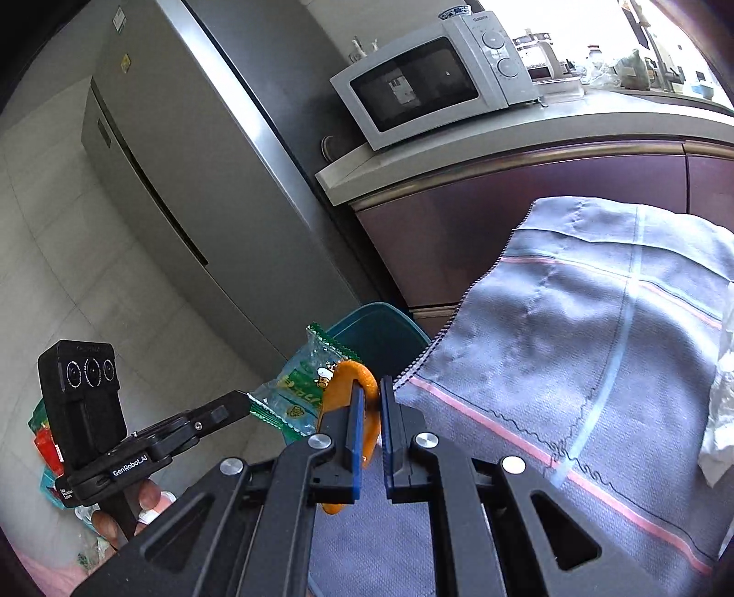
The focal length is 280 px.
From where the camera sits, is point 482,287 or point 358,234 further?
point 358,234

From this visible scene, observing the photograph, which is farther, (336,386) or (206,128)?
(206,128)

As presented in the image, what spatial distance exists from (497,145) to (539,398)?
0.414 meters

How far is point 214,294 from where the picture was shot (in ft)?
3.093

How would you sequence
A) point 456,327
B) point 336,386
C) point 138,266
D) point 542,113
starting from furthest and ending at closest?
point 138,266 → point 542,113 → point 456,327 → point 336,386

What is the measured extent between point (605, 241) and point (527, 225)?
0.300 feet

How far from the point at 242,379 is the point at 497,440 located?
1450 mm

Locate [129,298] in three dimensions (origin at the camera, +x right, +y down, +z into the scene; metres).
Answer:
(-1.058, -0.088, 0.907)

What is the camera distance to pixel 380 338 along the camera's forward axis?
0.424 metres

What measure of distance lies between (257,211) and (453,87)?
1.723 ft

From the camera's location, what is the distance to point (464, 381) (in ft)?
0.582

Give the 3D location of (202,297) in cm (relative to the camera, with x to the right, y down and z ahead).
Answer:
(-68.7, -8.6, 101.7)

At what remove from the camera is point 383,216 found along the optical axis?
565 millimetres

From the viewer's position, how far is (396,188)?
1.666ft

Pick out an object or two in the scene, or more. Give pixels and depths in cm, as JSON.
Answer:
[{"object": "snack wrapper", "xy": [308, 381], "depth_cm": 17.8}, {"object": "orange peel", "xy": [347, 381], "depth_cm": 12.3}]

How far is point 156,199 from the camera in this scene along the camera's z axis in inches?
26.27

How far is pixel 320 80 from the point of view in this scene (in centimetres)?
59.0

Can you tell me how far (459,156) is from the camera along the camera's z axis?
16.06 inches
